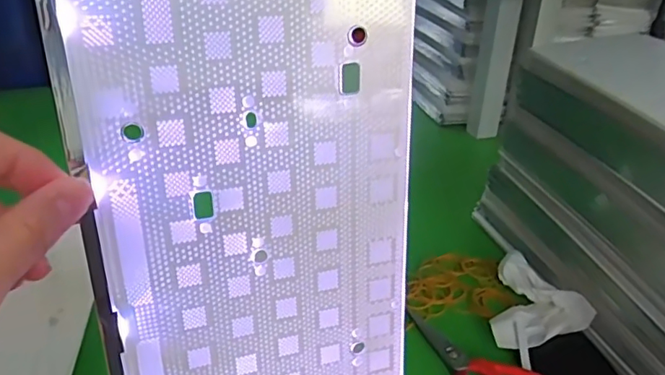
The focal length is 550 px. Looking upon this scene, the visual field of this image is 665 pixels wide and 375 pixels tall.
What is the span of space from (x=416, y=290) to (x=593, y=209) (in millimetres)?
205

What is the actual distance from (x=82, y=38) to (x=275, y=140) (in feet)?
0.24

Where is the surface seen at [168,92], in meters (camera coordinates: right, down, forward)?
(-0.056, -0.033, 0.190)

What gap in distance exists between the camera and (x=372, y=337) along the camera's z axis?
255mm

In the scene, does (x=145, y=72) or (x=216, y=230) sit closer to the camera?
(x=145, y=72)

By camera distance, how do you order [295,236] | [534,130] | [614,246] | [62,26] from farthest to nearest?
[534,130] → [614,246] → [295,236] → [62,26]

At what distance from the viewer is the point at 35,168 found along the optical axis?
6.90 inches

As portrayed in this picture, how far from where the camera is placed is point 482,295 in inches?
23.90

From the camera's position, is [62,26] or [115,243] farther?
[115,243]

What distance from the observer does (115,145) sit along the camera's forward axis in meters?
0.19

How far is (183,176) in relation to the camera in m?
0.20

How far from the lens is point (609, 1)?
39.98 inches

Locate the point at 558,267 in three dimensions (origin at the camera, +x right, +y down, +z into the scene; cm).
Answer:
(23.9, 8.5, 58.7)

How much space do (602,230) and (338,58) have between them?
1.279ft

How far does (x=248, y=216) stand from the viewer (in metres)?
0.22

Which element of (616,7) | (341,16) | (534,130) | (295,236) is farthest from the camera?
(616,7)

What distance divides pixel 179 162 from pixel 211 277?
0.05m

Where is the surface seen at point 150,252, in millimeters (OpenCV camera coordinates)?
(-68, 24, 207)

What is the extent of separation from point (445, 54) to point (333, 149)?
0.84 m

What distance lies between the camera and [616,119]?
0.45 metres

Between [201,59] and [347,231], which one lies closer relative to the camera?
[201,59]

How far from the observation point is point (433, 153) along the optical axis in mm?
1000

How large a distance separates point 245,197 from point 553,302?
460 millimetres
